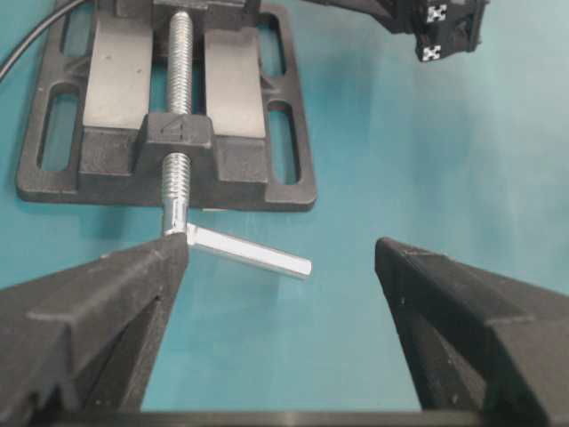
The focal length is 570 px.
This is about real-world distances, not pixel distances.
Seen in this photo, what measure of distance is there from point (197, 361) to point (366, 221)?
13.0cm

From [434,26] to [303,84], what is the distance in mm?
101

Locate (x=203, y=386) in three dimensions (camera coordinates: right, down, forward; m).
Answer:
(-0.033, 0.080, 0.257)

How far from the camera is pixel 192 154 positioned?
0.907ft

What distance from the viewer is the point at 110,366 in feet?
0.427

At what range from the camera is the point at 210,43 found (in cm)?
36.1

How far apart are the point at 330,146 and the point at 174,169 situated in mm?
128

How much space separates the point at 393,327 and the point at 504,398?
209 millimetres

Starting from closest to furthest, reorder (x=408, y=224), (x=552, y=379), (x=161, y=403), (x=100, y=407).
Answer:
(x=552, y=379), (x=100, y=407), (x=161, y=403), (x=408, y=224)

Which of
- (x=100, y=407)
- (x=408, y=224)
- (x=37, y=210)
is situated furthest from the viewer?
(x=408, y=224)

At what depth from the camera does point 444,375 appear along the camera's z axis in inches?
5.03

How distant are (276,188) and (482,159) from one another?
0.154 meters

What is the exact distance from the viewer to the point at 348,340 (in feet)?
0.934

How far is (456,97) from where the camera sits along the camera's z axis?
42.0 cm

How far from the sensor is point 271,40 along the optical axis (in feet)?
1.394

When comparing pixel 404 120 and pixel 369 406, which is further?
pixel 404 120

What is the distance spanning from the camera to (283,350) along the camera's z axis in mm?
275

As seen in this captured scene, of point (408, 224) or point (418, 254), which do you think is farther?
point (408, 224)

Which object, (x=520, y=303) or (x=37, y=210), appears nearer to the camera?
(x=520, y=303)

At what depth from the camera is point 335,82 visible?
0.404 metres

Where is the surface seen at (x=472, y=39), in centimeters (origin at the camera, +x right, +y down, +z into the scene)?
(11.7, -10.1, 33.6)

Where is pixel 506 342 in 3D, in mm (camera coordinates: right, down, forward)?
(37, 21, 89)

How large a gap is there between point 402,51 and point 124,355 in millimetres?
373
